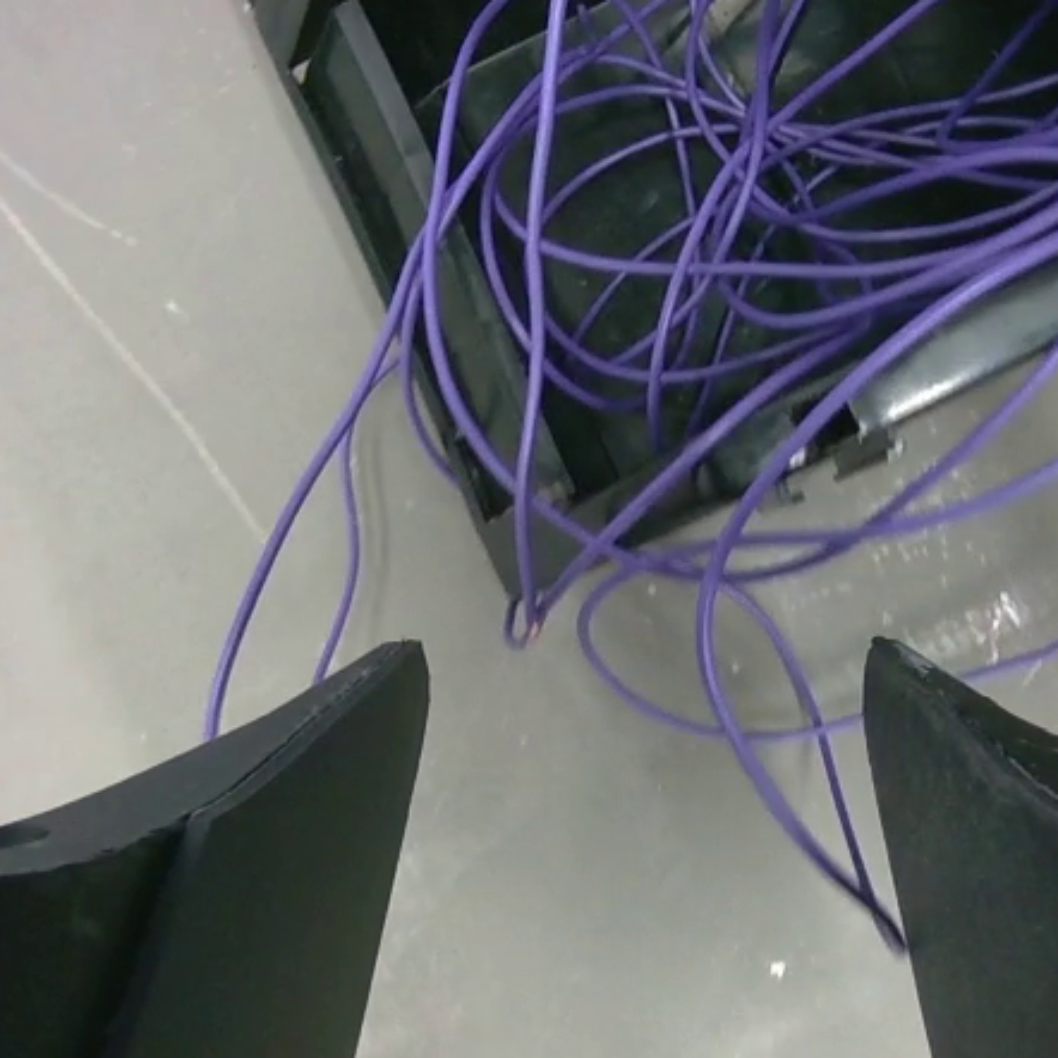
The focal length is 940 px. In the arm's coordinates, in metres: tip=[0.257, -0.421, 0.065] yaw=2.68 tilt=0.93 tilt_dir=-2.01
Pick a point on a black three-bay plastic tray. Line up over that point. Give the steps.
Black three-bay plastic tray: pixel (362, 41)
Where the gripper would land: (648, 649)
Offset right in the image ≈ -0.047 m
Offset up in the image ≈ 0.104 m
Image right, in the arm's axes = (cos(yaw), sin(yaw)) = (cos(2.68), sin(2.68)) = (-0.895, 0.445)
Image up, in the arm's axes = (-sin(yaw), cos(yaw)) = (-0.445, -0.895)
Move = offset right × image right + offset up × image up = -0.047 × (-0.895, 0.445) + 0.104 × (-0.445, -0.895) = (-0.004, -0.114) m
Goal = tip + move = (0.257, -0.421) + (-0.004, -0.114) = (0.253, -0.535) m
Length of the move = √((-0.004)² + (-0.114)²) = 0.114 m
Lined up to begin with (within 0.02 m)? 0.114 ≥ 0.02, so no
